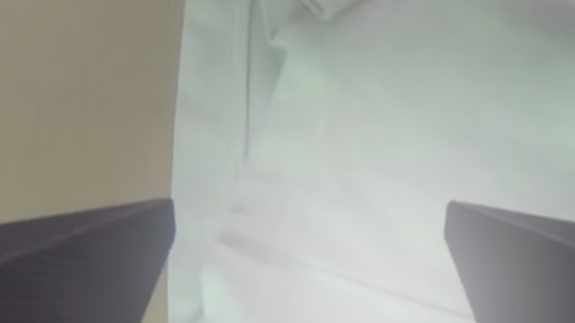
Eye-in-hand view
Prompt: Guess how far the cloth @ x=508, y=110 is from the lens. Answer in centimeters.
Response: Roughly 18.4 cm.

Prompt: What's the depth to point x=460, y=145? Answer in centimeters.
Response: Roughly 18.3 cm.

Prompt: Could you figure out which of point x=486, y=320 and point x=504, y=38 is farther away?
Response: Point x=504, y=38.

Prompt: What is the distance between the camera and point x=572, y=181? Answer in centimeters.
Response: Roughly 18.0 cm.

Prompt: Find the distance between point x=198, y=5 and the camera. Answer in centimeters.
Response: Roughly 19.4 cm.

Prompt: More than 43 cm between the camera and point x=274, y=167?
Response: No.

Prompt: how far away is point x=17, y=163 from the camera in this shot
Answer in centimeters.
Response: Roughly 17.8 cm.

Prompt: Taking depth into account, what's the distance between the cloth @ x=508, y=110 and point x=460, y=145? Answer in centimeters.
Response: Roughly 2.8 cm.

